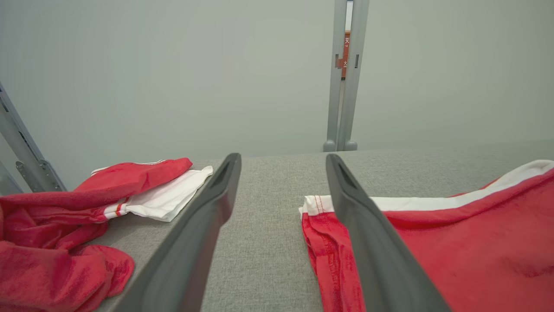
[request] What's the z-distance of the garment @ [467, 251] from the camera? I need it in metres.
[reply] Around 0.170 m
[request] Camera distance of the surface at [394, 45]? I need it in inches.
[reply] Around 21.7 in
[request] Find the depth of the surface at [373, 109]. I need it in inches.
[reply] Around 25.1 in
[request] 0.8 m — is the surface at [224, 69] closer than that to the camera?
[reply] Yes
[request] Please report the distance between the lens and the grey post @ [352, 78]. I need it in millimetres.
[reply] Around 594 mm
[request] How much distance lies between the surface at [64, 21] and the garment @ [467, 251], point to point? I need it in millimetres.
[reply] Around 884 mm
